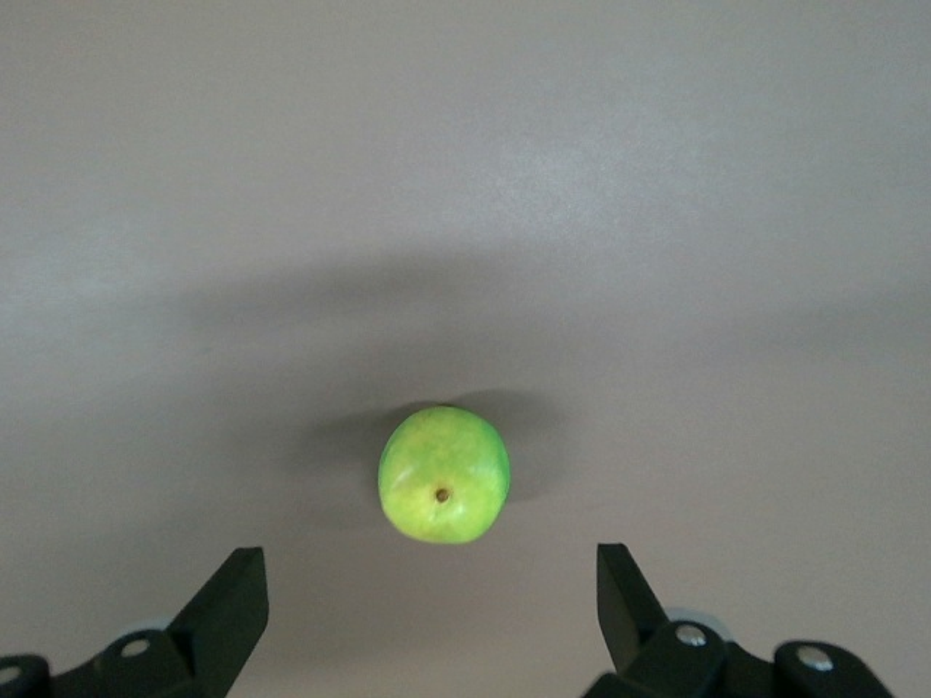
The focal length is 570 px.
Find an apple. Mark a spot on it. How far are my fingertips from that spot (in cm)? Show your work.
Where the fingertips would meet: pixel (432, 556), depth ≈ 16.4 cm
Apple: pixel (444, 468), depth ≈ 32.6 cm
Ahead = object depth - fingertip depth = 32.6 - 16.4 = 16.2 cm
Right of the fingertips ≈ -0.3 cm
Down from the fingertips ≈ 0.8 cm
Straight-line distance = √(ahead² + right² + down²) = √(16.2² + (-0.3)² + 0.8²) = 16.2 cm
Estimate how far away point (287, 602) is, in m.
0.41
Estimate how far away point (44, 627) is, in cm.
41.3
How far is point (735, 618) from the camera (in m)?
0.40
